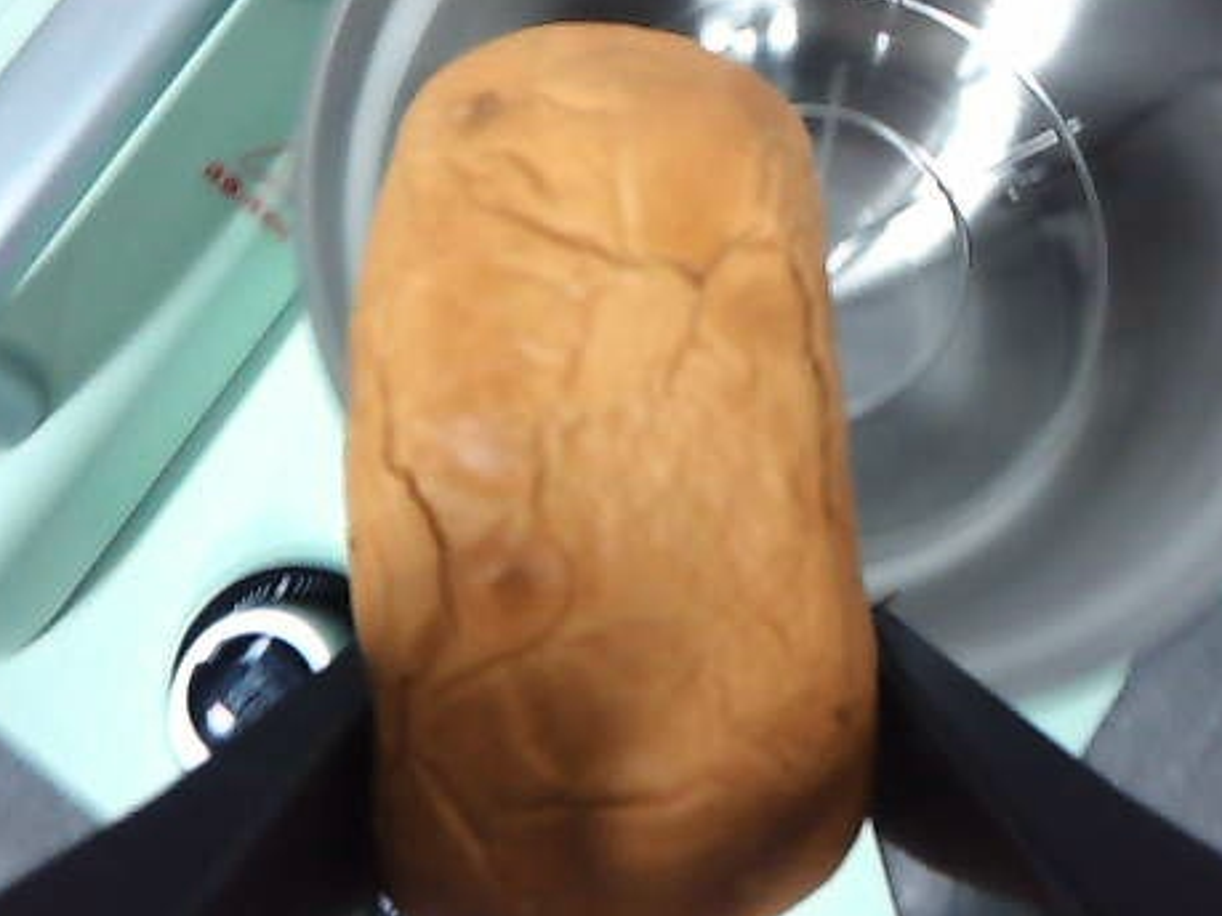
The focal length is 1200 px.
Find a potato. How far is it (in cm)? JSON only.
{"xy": [608, 504], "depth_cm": 9.8}
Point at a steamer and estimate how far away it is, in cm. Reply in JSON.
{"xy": [1007, 185], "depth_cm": 22.4}
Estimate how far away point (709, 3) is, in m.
0.220
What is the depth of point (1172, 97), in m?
0.197
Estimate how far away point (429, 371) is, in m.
0.102
